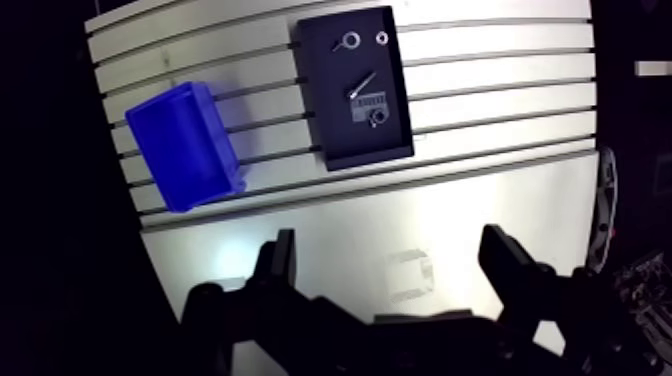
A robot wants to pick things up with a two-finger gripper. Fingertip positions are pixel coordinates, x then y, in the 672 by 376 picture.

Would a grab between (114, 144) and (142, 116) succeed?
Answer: No

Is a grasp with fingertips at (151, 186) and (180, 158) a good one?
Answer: Yes

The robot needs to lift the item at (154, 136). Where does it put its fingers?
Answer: [[202, 147], [237, 134]]

